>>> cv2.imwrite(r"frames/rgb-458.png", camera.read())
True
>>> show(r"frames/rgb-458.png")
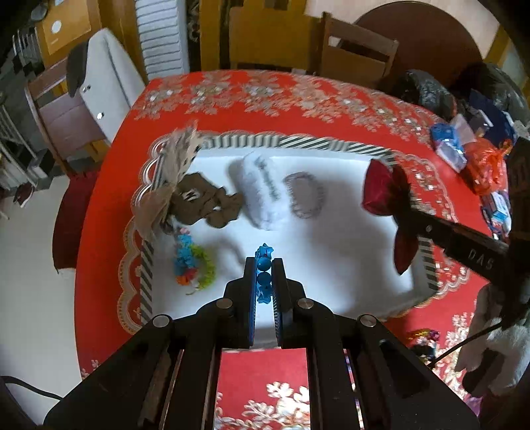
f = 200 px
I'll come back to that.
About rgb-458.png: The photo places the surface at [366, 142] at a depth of 321 millimeters.
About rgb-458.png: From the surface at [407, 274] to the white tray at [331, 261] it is 121 millimeters.
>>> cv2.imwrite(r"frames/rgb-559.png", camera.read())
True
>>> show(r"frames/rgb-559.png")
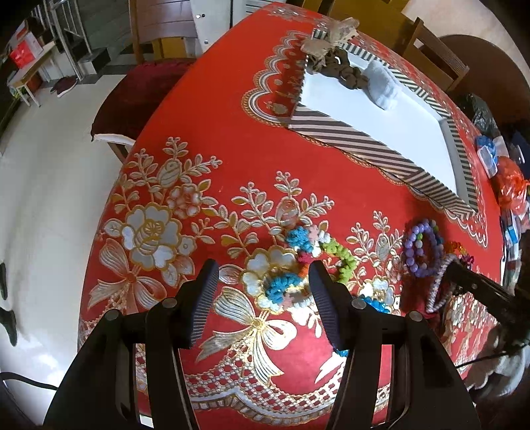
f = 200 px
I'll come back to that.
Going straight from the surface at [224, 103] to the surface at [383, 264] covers 223 millimeters.
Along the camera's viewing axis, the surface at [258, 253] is 152 millimeters out.
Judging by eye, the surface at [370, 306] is 72 millimeters from the camera.
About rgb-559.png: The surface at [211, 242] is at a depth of 147 millimeters.
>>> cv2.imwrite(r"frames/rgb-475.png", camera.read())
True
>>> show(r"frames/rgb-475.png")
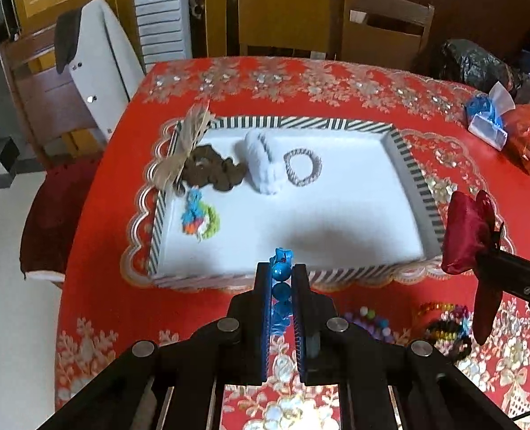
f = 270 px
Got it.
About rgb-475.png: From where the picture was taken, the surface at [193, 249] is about 293 millimeters away.
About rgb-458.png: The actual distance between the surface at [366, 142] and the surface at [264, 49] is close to 658 millimeters.
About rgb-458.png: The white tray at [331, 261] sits 215 millimeters from the camera.
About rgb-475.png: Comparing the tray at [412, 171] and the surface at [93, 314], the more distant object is the tray at [412, 171].
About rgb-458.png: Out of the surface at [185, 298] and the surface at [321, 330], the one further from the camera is the surface at [185, 298].
